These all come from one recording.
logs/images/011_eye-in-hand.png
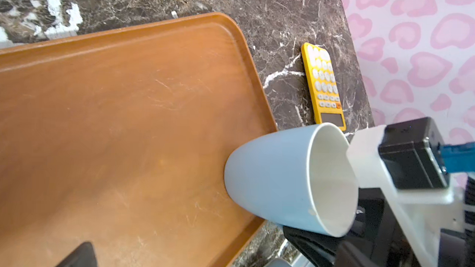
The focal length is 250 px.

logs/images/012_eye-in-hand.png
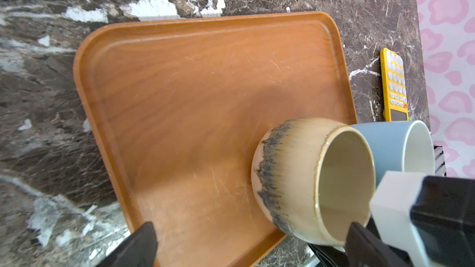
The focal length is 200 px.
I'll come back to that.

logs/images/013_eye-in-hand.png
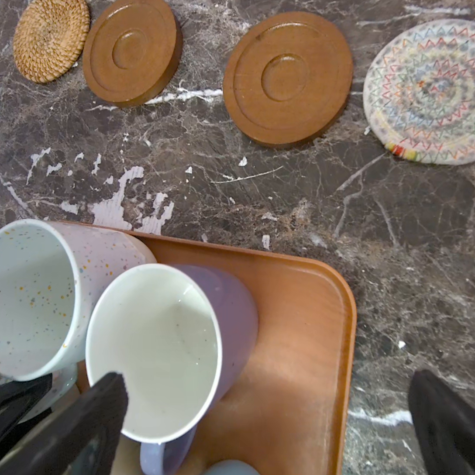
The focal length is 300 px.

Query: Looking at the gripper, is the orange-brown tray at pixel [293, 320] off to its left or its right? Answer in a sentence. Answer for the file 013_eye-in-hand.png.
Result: It's right for the orange-brown tray at pixel [293, 320].
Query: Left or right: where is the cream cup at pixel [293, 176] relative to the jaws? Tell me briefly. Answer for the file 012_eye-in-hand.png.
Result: Hmm, right.
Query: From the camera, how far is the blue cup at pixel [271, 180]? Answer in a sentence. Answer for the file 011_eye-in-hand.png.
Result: Its depth is about 20.7 cm.
